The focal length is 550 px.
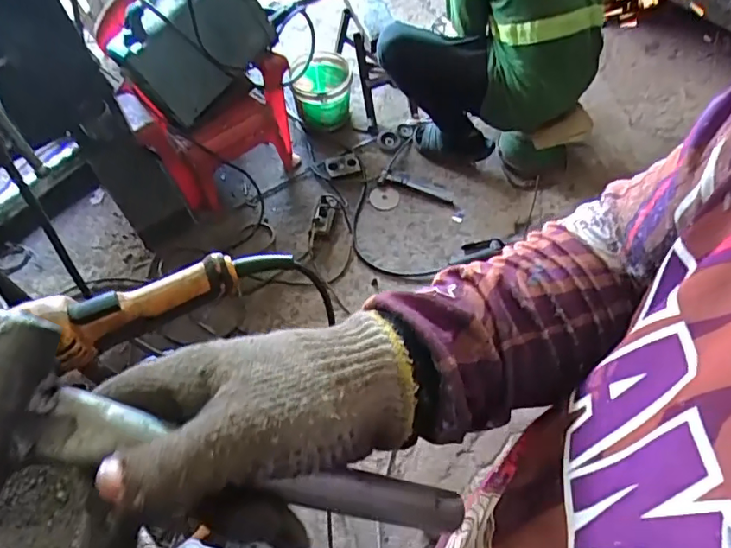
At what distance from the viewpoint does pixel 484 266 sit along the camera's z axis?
0.316 m

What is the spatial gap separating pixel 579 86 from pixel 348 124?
0.664 m

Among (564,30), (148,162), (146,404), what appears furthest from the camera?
(148,162)

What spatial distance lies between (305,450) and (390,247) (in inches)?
52.28

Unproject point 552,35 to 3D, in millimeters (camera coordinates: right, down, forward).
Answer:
(421, -537, 1263)

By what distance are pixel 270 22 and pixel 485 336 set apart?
1.370 metres

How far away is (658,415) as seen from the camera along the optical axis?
0.743 feet

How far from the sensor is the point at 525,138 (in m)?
1.564

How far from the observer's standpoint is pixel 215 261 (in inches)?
17.75

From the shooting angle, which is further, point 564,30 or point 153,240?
point 153,240

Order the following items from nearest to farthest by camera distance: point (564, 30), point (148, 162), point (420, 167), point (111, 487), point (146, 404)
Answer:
1. point (111, 487)
2. point (146, 404)
3. point (564, 30)
4. point (148, 162)
5. point (420, 167)

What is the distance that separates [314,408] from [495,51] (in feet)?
4.023

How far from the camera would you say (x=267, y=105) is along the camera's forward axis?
1575mm

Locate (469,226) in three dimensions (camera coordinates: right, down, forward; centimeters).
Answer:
(29.7, -13.4, 158.9)

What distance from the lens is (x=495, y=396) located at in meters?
0.287

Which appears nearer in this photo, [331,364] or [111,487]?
[111,487]

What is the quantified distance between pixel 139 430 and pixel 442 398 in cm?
13.2

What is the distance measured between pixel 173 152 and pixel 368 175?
55.7cm

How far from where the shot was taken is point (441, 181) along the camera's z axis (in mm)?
1643

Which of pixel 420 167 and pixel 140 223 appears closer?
pixel 140 223

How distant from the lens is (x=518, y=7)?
133.1 cm

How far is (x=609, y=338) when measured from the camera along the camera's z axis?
0.308m

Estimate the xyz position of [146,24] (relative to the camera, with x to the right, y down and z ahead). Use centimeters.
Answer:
(-51.1, -58.1, 129.2)
